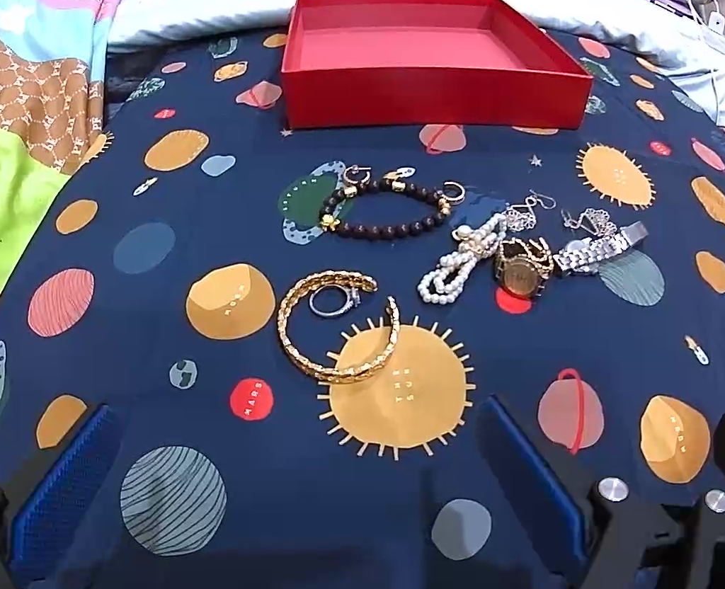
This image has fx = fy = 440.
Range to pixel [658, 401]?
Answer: 17.9 centimeters
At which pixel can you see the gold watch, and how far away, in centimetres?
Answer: [522, 270], 21.2 centimeters
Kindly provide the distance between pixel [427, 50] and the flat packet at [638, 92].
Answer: I can't spot any flat packet.
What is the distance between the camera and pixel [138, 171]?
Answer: 28.5 centimeters
